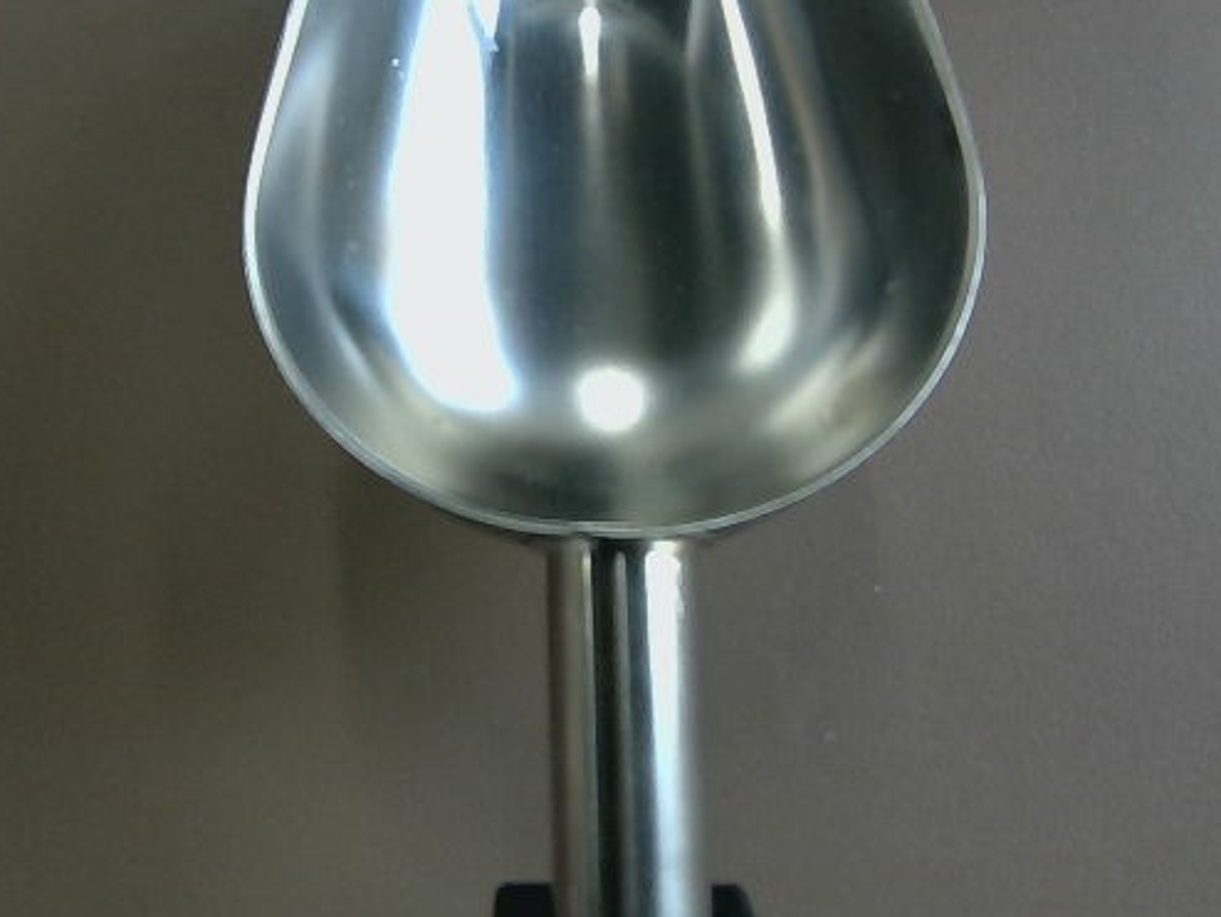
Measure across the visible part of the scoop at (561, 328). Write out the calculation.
True span: about 8.9 cm
Opposite edges: (263, 328), (960, 328)
Apparent span = 960 - 263 = 697 px
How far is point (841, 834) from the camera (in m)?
0.193
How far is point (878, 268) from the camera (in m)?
0.166
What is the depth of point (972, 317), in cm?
20.8
